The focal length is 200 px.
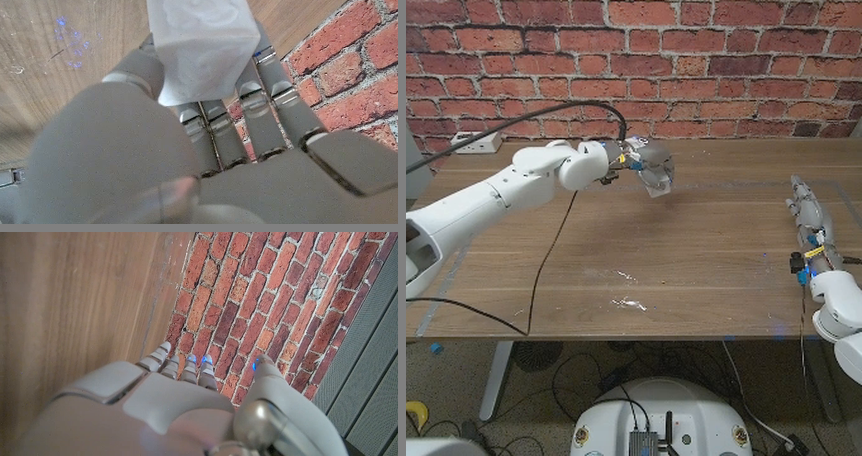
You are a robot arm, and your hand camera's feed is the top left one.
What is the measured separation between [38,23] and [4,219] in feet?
0.81

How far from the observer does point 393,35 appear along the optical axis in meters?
0.32

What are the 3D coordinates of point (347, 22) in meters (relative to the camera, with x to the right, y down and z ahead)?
(0.282, -0.156, 0.371)

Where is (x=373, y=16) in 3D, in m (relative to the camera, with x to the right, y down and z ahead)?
(0.304, -0.151, 0.335)

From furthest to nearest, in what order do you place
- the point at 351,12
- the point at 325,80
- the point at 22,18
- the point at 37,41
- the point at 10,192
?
the point at 325,80, the point at 351,12, the point at 10,192, the point at 37,41, the point at 22,18

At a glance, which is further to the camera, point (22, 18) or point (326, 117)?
point (326, 117)

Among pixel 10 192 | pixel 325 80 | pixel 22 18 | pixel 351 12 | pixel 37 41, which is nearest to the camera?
pixel 22 18

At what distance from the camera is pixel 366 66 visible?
13.97 inches

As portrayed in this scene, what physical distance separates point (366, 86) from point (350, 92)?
0.03 m

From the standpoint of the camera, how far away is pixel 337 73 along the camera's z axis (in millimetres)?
399

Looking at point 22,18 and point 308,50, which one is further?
point 308,50

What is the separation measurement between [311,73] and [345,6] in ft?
0.43

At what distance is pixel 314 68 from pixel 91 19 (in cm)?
42.5

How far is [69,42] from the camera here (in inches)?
9.79

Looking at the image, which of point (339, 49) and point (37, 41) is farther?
point (339, 49)

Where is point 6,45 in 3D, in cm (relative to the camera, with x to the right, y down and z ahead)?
(-19.3, -6.1, 22.6)

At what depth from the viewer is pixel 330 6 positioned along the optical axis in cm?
36.5

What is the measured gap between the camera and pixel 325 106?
1.413 feet

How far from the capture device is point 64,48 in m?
0.25

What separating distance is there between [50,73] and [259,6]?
29.7 cm

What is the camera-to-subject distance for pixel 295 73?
19.00 inches

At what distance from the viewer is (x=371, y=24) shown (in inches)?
13.33

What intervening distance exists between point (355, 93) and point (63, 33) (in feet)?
1.55
